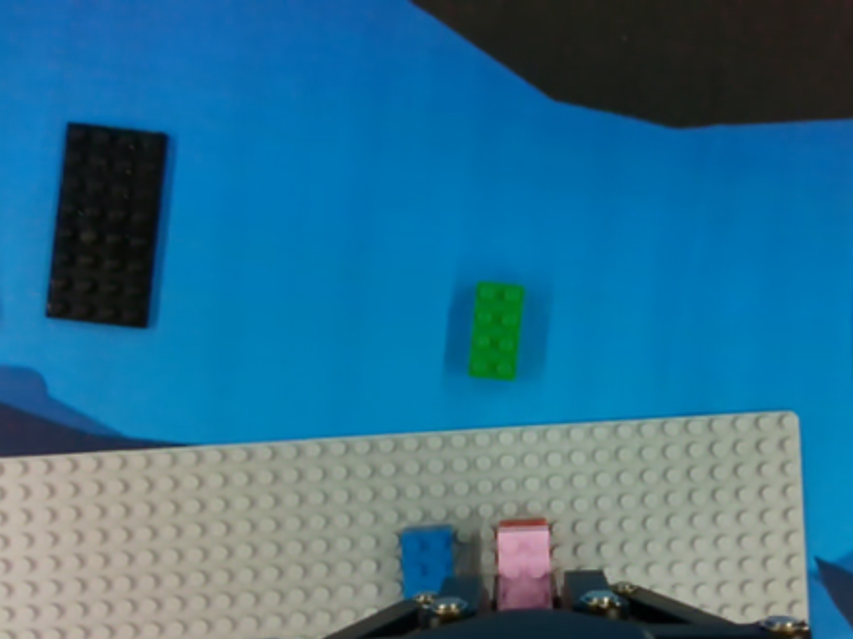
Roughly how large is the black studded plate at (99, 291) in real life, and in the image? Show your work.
Real size ≈ 6.3 cm
Opposite edges: (96, 323), (118, 129)
Apparent size = √((118 − 96)² + (323 − 129)²) = 195 px
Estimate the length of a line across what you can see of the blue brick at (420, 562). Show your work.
Real size ≈ 1.7 cm
Opposite edges: (401, 562), (453, 562)
Apparent size = 453 − 401 = 52 px
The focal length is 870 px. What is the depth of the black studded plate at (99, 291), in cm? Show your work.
Depth = focal length × real size / apparent size = 870 × 6.3 / 195 = 28.1 cm
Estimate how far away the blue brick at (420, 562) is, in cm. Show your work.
Depth = focal length × real size / apparent size = 870 × 1.7 / 52 = 28.4 cm
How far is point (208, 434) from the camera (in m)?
0.291
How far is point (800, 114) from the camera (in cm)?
29.7
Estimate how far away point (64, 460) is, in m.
0.288
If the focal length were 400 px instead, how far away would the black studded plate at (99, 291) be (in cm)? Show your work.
Depth = focal length × real size / apparent size = 400 × 6.3 / 195 = 12.9 cm
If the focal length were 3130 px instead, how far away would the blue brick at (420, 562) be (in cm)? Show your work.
Depth = focal length × real size / apparent size = 3130 × 1.7 / 52 = 102.3 cm
